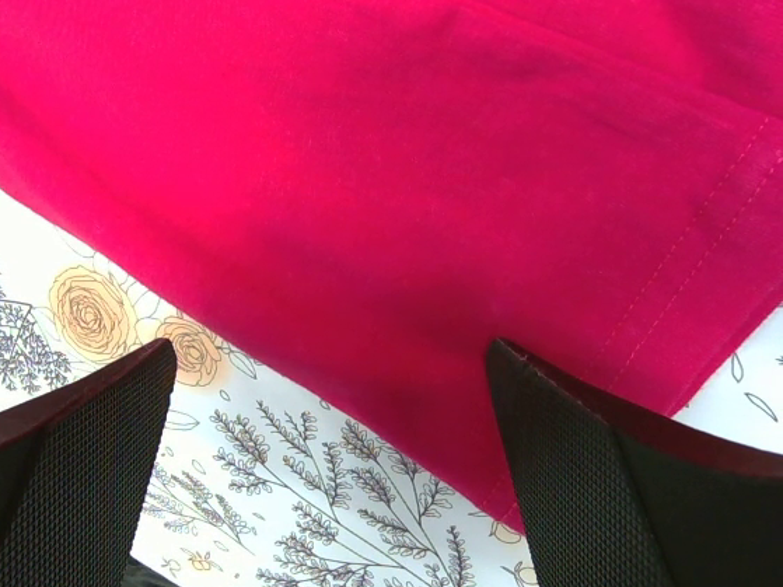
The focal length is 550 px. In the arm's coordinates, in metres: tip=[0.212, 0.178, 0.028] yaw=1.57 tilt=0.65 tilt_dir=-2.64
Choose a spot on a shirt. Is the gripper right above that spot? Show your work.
Shirt: at (349, 177)
Going straight down, the gripper lands at: (348, 330)
Gap right in the picture ≈ 0.000 m
Gap up in the picture ≈ 0.044 m
Picture right, in the arm's axes = (cos(yaw), sin(yaw)) = (cos(1.57), sin(1.57)) = (0.001, 1.000)
Picture up, in the arm's axes = (-sin(yaw), cos(yaw)) = (-1.000, 0.001)
Move = gap right · picture right + gap up · picture up = 0.000 · (0.001, 1.000) + 0.044 · (-1.000, 0.001) = (-0.044, 0.000) m
New position = tip + move = (0.212, 0.178) + (-0.044, 0.000) = (0.168, 0.178) m
Length of the move = √((-0.044)² + 0.000²) = 0.044 m
Lined up (within 0.02 m)? 0.044 ≥ 0.02, so no
